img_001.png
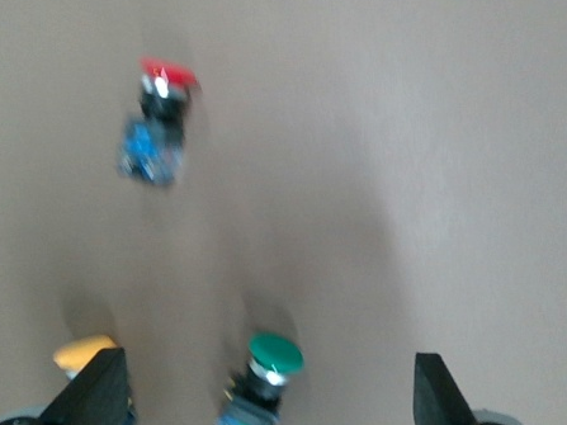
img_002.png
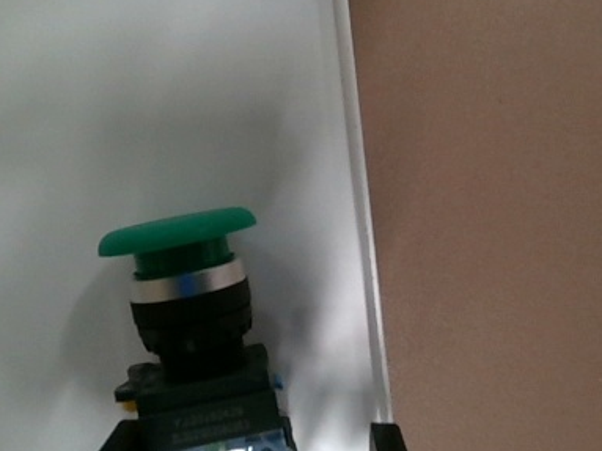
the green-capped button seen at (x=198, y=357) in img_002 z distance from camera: 15 cm
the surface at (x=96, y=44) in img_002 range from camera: 18 cm
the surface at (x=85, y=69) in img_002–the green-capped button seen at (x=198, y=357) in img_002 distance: 9 cm
